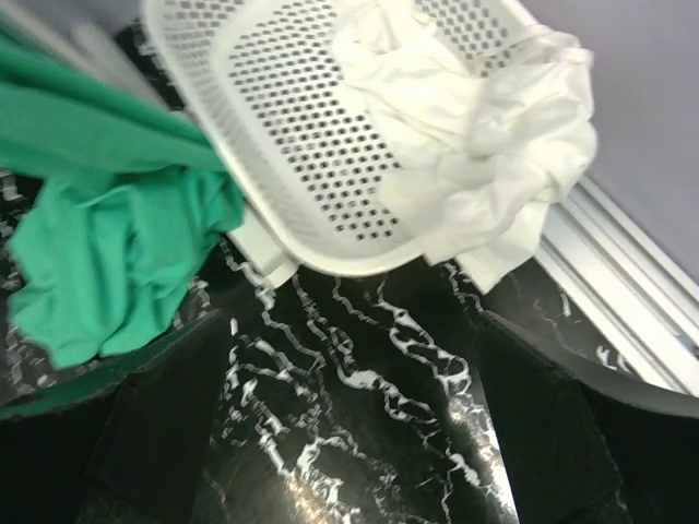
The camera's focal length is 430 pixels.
Camera-to-point at x=109, y=36 range? (in centimeters) 47 cm.
How much greater is the camera distance to the point at x=504, y=501 than to the point at x=605, y=399? (in centimeters) 25 cm.
Distance of the point at x=458, y=443 relative to the point at x=109, y=36? (in centimeters) 55 cm.
How far off is the point at x=418, y=110 from the point at x=504, y=501? (in centimeters) 33 cm.
What distance separates the point at x=30, y=489 from the camera? (in centimeters) 6 cm.
If I'm looking through this camera, how far away is the point at x=418, y=110? (in centimeters) 38 cm.
Estimate the distance between the camera and the point at x=458, y=443. (in centimeters) 34 cm.
